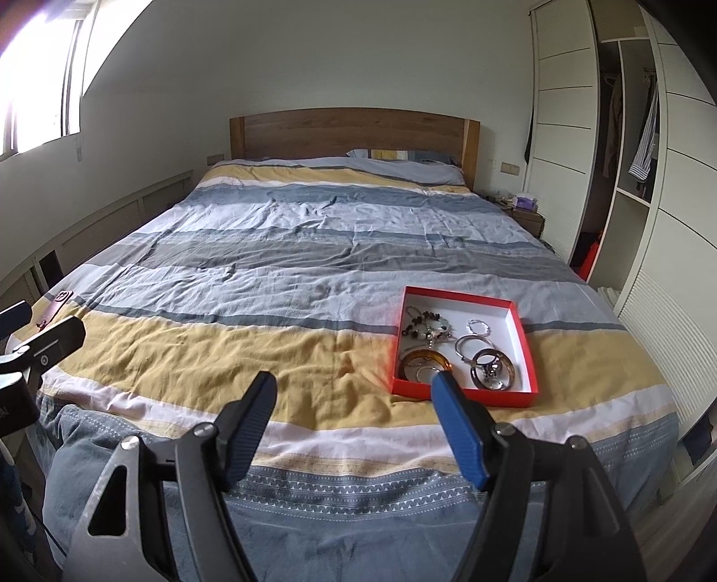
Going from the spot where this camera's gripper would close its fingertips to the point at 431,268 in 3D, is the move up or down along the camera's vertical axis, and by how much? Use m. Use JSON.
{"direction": "up", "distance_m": 0.111}

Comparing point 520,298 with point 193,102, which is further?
point 193,102

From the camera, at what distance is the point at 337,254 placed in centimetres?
66.4

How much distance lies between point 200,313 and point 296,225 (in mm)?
459

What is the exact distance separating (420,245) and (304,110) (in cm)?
157.7

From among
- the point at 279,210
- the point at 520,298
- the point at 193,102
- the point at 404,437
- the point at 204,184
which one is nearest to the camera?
the point at 404,437

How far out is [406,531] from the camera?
0.182 meters

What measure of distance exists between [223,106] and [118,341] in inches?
82.46

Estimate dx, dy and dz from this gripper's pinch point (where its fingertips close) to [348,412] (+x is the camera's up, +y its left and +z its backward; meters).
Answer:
(-0.101, 0.009, -0.191)

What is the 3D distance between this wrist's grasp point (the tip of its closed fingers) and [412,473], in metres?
0.176

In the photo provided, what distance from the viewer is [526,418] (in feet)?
0.927

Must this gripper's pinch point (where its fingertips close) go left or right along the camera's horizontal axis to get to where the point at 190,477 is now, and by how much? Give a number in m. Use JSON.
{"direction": "left", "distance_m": 0.044}

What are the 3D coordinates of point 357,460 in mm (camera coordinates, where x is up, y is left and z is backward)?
(-161, -3, -246)

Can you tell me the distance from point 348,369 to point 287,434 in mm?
124

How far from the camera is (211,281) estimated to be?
0.546m

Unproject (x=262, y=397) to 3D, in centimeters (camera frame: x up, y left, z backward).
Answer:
(-3.7, 3.5, -9.7)

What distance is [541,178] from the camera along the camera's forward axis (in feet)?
5.106

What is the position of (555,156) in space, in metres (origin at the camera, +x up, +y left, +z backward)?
(1.000, -1.387, -1.329)

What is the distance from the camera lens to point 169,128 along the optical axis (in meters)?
1.445

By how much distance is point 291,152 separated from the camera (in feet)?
5.799

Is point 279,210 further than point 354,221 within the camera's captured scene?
Yes

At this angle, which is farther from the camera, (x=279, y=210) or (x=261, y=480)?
(x=279, y=210)

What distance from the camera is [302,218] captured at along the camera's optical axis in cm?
89.4

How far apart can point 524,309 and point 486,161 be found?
1.810 meters

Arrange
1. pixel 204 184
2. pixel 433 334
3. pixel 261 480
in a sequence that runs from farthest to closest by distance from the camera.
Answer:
pixel 204 184
pixel 433 334
pixel 261 480

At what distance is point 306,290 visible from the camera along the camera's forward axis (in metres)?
0.530

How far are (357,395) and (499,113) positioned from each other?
223.2cm
